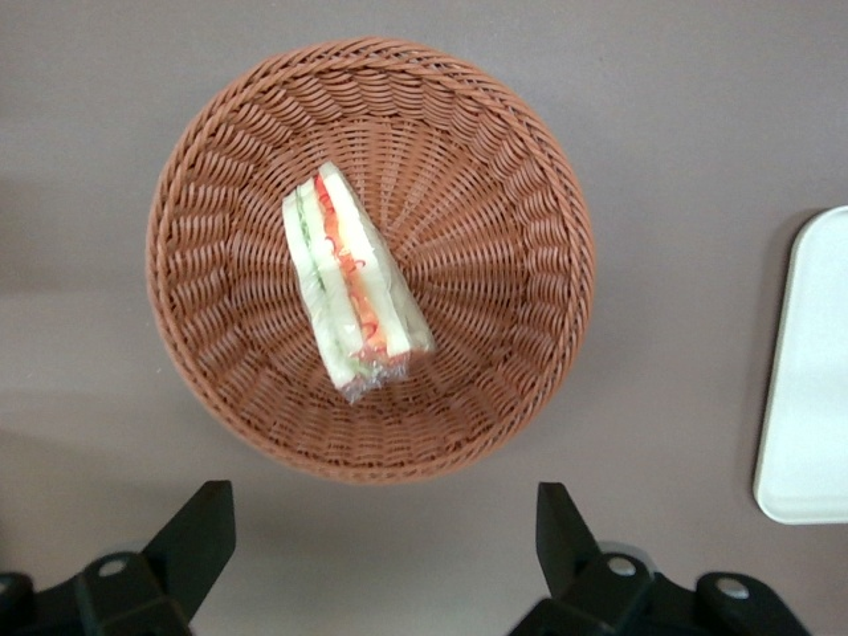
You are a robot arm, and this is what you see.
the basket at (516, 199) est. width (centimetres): 29
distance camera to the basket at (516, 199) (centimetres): 36
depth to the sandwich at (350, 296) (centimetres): 28
